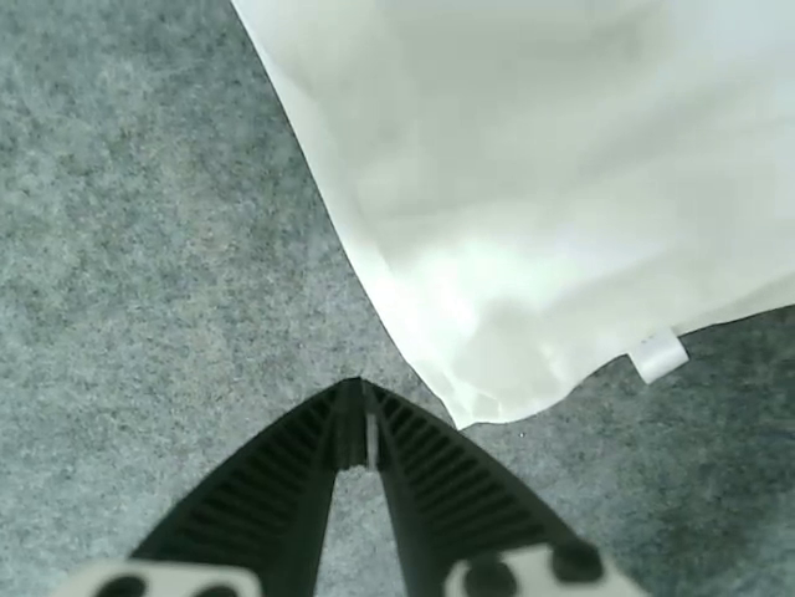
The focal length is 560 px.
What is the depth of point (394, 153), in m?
0.15
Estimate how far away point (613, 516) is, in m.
0.20
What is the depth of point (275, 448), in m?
0.10
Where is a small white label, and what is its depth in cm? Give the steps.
Location: (658, 358)
Edge pixels: (636, 368), (680, 342)
Apparent span = sqrt((680 - 636)^2 + (368 - 342)^2) = 51 px
Physical span ≈ 1.5 cm
Distance from the camera = focal length * physical span / apparent span = 560 * 1.5 / 51 = 16.5 cm
